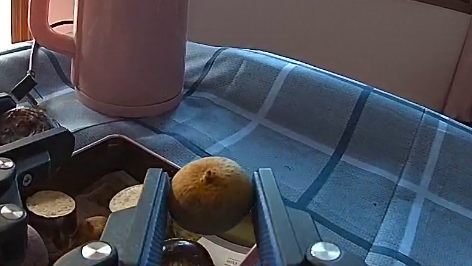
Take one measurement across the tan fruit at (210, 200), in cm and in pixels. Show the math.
True size ≈ 2.4 cm
Endpoints: (210, 156), (210, 234)
Apparent size = 234 − 156 = 78 px
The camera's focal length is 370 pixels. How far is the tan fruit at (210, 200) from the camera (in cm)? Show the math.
Depth = focal length × true size / apparent size = 370 × 2.4 / 78 = 11.4 cm
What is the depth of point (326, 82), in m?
0.441
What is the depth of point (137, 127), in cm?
38.4
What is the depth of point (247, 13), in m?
1.288
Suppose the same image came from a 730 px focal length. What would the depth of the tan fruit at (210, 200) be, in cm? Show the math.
Depth = focal length × true size / apparent size = 730 × 2.4 / 78 = 22.5 cm
